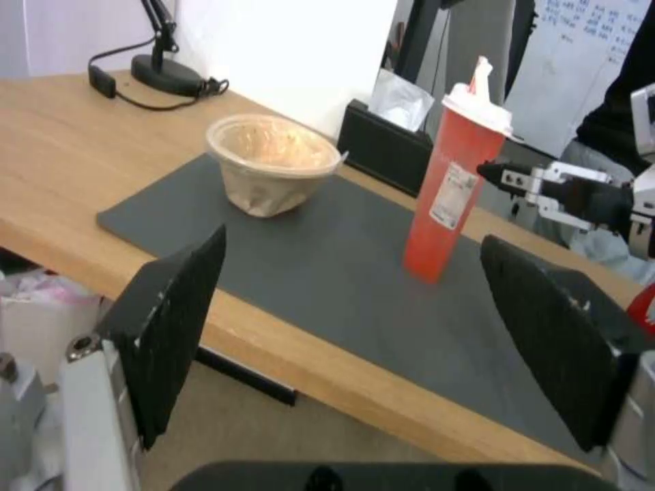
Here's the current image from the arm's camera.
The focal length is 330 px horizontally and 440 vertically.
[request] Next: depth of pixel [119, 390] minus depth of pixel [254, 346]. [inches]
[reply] -8.0 inches
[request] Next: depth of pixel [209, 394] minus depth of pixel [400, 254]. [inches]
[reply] 27.6 inches
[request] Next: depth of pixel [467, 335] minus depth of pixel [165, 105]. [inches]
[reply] -8.9 inches
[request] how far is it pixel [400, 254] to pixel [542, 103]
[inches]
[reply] 117.6 inches
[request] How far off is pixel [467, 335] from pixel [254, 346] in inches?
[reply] 10.0 inches
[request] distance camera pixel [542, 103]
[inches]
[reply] 109.0 inches
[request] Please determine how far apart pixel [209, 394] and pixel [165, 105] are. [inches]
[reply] 32.9 inches
